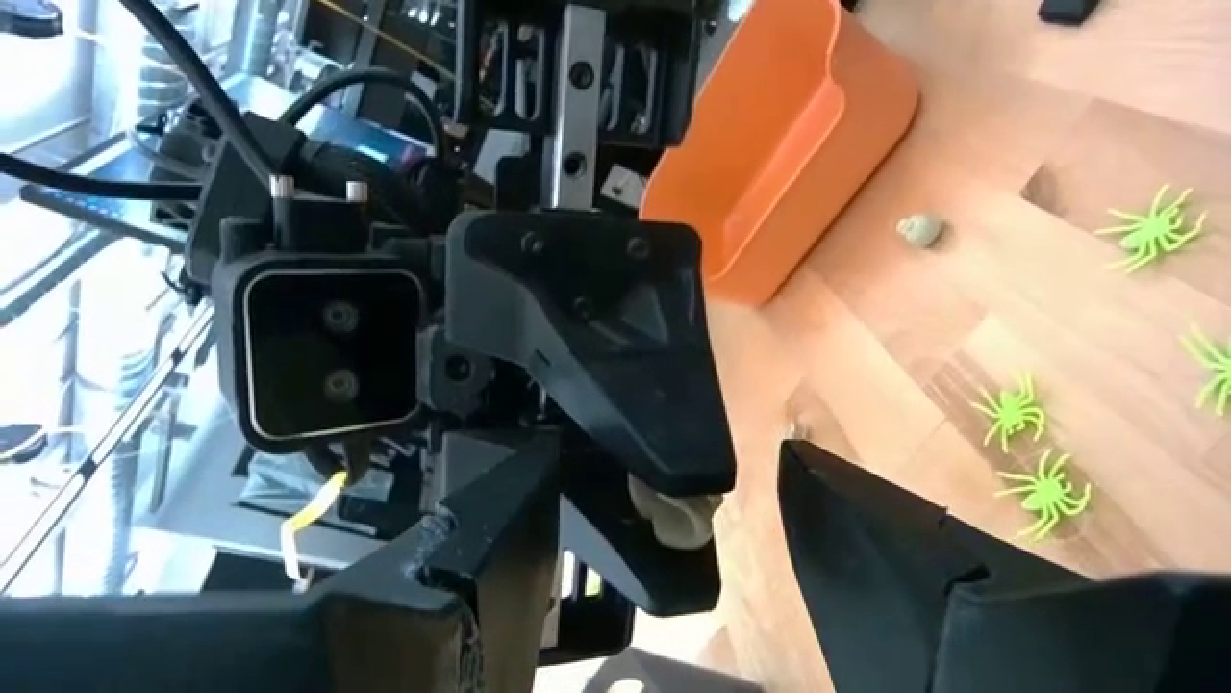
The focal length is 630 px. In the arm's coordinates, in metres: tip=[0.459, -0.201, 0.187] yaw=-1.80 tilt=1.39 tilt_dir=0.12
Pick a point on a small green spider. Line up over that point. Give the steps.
Small green spider: pixel (1049, 501)
Where the gripper would land: (677, 460)
Offset right in the image ≈ -0.028 m, after correcting for the viewing angle (in raw pixels, the point is right of the landing spot)
Offset up in the image ≈ 0.065 m, after correcting for the viewing angle (in raw pixels, the point is below the landing spot)
Image right, in the arm's axes = (cos(yaw), sin(yaw)) = (cos(-1.80), sin(-1.80)) = (-0.227, -0.974)
Image up, in the arm's axes = (-sin(yaw), cos(yaw)) = (0.974, -0.227)
Move = offset right · image right + offset up · image up = -0.028 · (-0.227, -0.974) + 0.065 · (0.974, -0.227) = (0.070, 0.013) m
Goal = tip + move = (0.459, -0.201) + (0.070, 0.013) = (0.529, -0.188) m
Length of the move = √(0.070² + 0.013²) = 0.071 m
Lined up to begin with (within 0.02 m)? 0.071 ≥ 0.02, so no
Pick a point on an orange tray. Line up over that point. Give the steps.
Orange tray: pixel (810, 93)
Where the gripper would land: (677, 460)
Offset right in the image ≈ -0.013 m, after correcting for the viewing angle (in raw pixels, the point is right of the landing spot)
Offset up in the image ≈ 0.414 m
Image right, in the arm's axes = (cos(yaw), sin(yaw)) = (cos(-1.80), sin(-1.80)) = (-0.227, -0.974)
Image up, in the arm's axes = (-sin(yaw), cos(yaw)) = (0.974, -0.227)
Move = offset right · image right + offset up · image up = -0.013 · (-0.227, -0.974) + 0.414 · (0.974, -0.227) = (0.406, -0.081) m
Goal = tip + move = (0.459, -0.201) + (0.406, -0.081) = (0.865, -0.282) m
Length of the move = √(0.406² + (-0.081)²) = 0.414 m
Lined up to begin with (within 0.02 m)? 0.414 ≥ 0.02, so no
